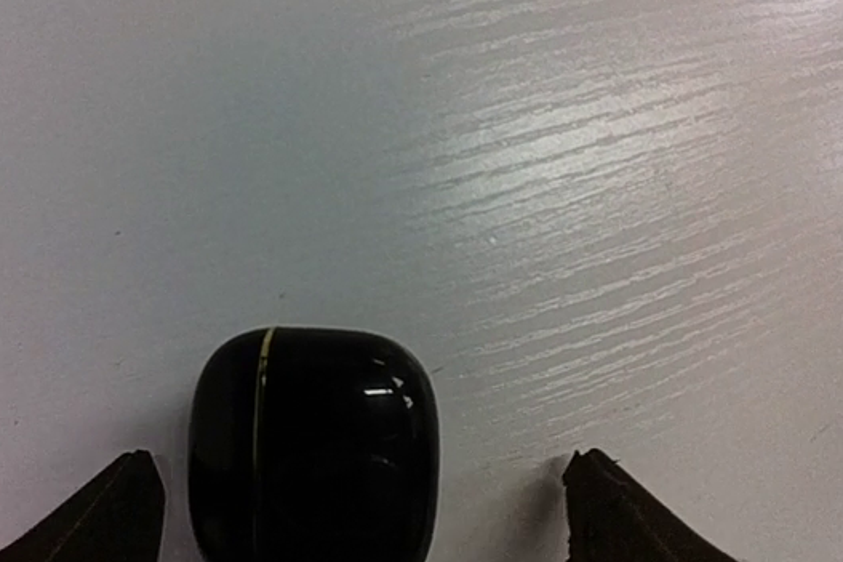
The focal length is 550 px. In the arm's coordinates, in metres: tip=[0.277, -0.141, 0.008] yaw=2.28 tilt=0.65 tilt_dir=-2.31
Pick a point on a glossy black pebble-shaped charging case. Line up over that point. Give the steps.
Glossy black pebble-shaped charging case: at (314, 473)
Going straight down, the gripper lands at: (359, 490)
Error right in the image ≈ -0.006 m
Error up in the image ≈ 0.008 m
Image right, in the arm's axes = (cos(yaw), sin(yaw)) = (cos(2.28), sin(2.28)) = (-0.651, 0.759)
Image up, in the arm's axes = (-sin(yaw), cos(yaw)) = (-0.759, -0.651)
Move = error right · image right + error up · image up = -0.006 · (-0.651, 0.759) + 0.008 · (-0.759, -0.651) = (-0.002, -0.010) m
New position = tip + move = (0.277, -0.141) + (-0.002, -0.010) = (0.275, -0.151) m
Length of the move = √((-0.002)² + (-0.010)²) = 0.010 m
Already lined up (within 0.02 m)? 0.010 < 0.02, so yes
